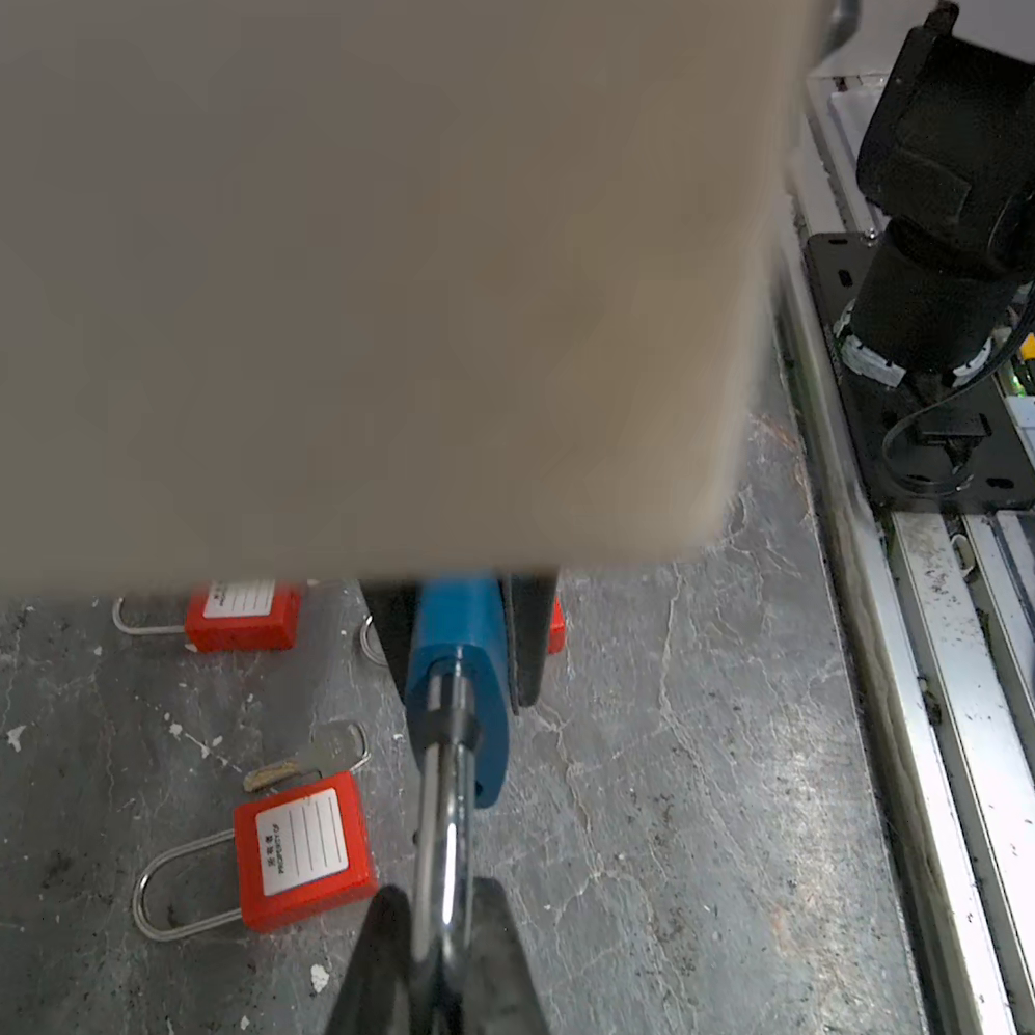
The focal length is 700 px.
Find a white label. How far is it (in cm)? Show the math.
Location: (298, 827)
Opposite edges: (259, 855), (342, 827)
Size in the image = sqrt((342 - 259)**2 + (855 - 827)**2) = 88 px
Physical size ~ 3.1 cm
Distance = focal length * physical size / size in the image = 700 * 3.1 / 88 = 24.7 cm
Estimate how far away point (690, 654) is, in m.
0.30
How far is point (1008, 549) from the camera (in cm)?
30.6
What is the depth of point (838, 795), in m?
0.26
